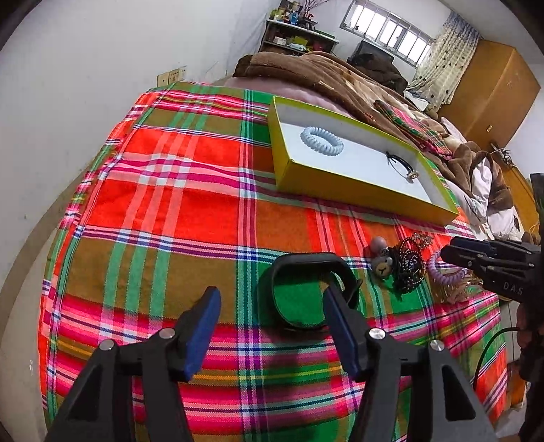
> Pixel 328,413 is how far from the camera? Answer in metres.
0.088 metres.
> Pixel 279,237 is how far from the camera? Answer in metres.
0.159 metres.
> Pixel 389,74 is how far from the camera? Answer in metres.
1.679 metres.
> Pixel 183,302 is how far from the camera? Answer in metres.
0.112 metres.
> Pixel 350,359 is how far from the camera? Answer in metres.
0.065 metres.
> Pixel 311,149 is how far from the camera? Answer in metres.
0.247 metres.
